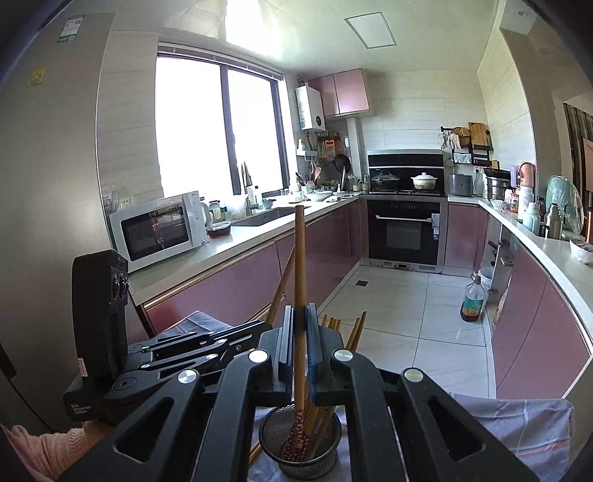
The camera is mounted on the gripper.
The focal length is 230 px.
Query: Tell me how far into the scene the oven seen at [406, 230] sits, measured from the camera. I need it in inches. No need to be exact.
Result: 81
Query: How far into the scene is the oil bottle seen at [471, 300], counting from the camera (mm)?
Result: 1231
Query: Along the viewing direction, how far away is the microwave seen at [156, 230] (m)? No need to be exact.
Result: 0.78
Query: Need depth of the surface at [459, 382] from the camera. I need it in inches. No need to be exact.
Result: 34
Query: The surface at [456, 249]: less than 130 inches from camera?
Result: Yes
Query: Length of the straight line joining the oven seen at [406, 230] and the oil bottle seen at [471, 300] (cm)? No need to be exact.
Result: 101
